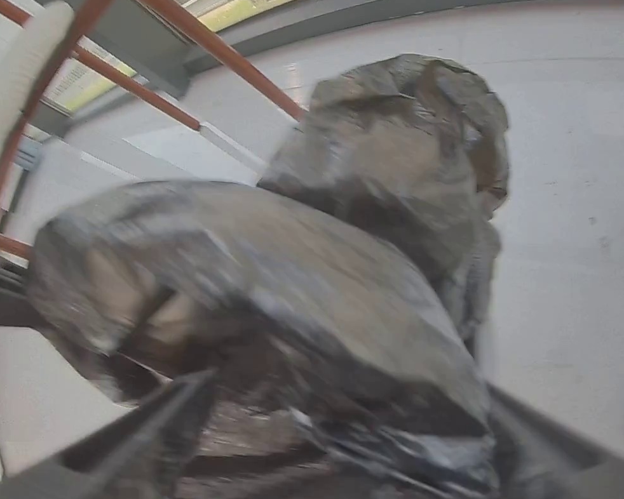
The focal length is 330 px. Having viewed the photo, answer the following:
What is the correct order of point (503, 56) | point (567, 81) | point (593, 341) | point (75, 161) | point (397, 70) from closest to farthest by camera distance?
point (397, 70) < point (593, 341) < point (567, 81) < point (503, 56) < point (75, 161)

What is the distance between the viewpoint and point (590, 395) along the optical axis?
0.267 meters

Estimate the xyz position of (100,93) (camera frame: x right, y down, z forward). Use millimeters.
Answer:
(-1056, -735, 1356)

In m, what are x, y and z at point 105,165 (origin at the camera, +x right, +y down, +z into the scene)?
(-0.795, -0.303, 1.122)

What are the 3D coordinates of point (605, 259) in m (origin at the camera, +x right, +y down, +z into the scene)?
(0.324, 0.020, 0.287)

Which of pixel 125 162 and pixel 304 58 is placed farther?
pixel 125 162

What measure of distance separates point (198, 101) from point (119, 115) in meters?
0.633

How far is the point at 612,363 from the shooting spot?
0.857 feet

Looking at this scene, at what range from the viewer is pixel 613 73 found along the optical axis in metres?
0.304

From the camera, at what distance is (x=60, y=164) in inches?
62.56

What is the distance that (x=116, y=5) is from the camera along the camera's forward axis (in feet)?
2.199

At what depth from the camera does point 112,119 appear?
1248mm

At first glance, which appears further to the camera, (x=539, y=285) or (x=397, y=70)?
(x=539, y=285)

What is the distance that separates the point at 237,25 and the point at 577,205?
859 millimetres

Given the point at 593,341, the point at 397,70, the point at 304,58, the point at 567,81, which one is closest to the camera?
the point at 397,70

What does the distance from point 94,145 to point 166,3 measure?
1245 millimetres

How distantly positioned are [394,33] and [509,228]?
422 millimetres

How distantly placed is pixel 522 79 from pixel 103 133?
1.539 m

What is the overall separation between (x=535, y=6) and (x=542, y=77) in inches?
6.31

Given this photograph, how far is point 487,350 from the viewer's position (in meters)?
0.344

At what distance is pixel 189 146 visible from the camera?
0.792 metres

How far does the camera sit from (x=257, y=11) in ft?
2.289

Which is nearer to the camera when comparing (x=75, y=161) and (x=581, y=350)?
(x=581, y=350)
